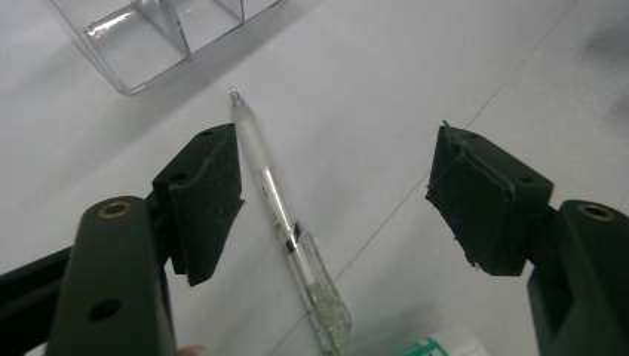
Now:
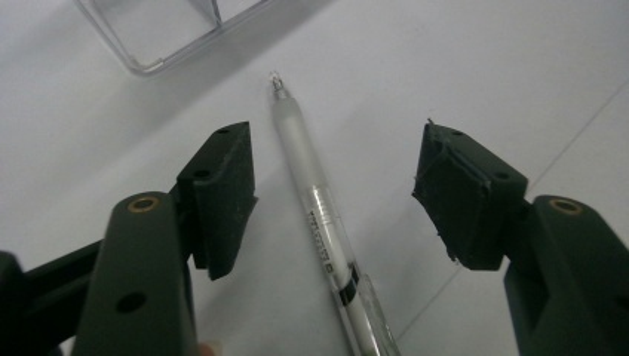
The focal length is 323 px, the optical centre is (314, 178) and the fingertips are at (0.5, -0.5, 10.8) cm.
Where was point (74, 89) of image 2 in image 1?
[75, 109]
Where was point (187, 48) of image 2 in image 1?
[164, 73]
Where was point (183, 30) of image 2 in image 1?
[160, 60]
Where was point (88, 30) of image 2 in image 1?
[85, 63]
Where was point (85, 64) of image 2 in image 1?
[83, 89]
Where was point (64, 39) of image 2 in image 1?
[66, 71]
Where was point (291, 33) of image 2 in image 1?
[246, 58]
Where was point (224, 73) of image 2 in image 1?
[194, 91]
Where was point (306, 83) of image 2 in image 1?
[258, 95]
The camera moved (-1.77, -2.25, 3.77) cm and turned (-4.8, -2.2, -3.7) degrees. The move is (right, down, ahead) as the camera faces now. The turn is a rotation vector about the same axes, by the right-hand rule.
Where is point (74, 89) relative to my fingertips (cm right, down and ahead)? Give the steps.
Same point in image 1: (75, 109)
Lens distortion: small
Without the rotation = (75, 109) rotated by (4.8, 2.2, 3.7) degrees = (94, 67)
Disparity in y = 67 - 89 = -22 px
Pixels from centre = 67 - 178 = -111 px
Depth = (focal length · move down - pixels from centre · move ahead) / disparity = (323 · (-2.25) - (-111) · 3.77) / (-22) = (-726.75 - (-418.47)) / (-22) = -308.28 / (-22) = 14.0 cm
Right of the camera = (x - centre x) · depth / focal length = (74 - 314) · 14.0 / 323 = -10.4 cm
Down from the camera = (y - centre y) · depth / focal length = (89 - 178) · 14.0 / 323 = -3.9 cm
From the fingertips = (right, down, depth) - fingertips = (-10.4, -3.9, 14.0) - (0.5, -0.5, 10.8) = (-10.9, -3.4, 3.2) cm
Would closing now pinch that exact spot? no
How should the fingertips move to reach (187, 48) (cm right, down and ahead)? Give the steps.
Same point in image 1: (164, 73)
Lens distortion: small
Without the rotation = (164, 73) rotated by (4.8, 2.2, 3.7) degrees = (182, 35)
Disparity in y = 35 - 48 = -13 px
Pixels from centre = 35 - 178 = -143 px
Depth = (focal length · move down - pixels from centre · move ahead) / disparity = (323 · (-2.25) - (-143) · 3.77) / (-13) = (-726.75 - (-539.11)) / (-13) = -187.64 / (-13) = 14.4 cm
Right of the camera = (x - centre x) · depth / focal length = (187 - 314) · 14.4 / 323 = -5.7 cm
Down from the camera = (y - centre y) · depth / focal length = (48 - 178) · 14.4 / 323 = -5.8 cm
From the fingertips = (right, down, depth) - fingertips = (-5.7, -5.8, 14.4) - (0.5, -0.5, 10.8) = (-6.2, -5.3, 3.6) cm
Would closing now pinch that exact spot? no
